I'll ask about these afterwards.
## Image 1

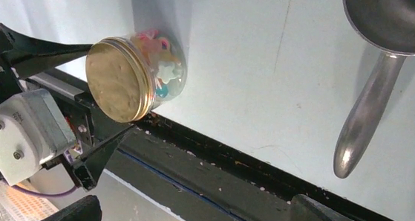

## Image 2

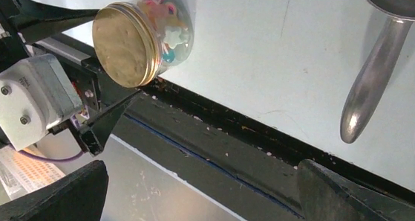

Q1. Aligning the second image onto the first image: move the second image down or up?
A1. down

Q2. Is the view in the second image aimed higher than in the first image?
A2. no

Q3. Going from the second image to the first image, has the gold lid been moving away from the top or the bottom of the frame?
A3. the top

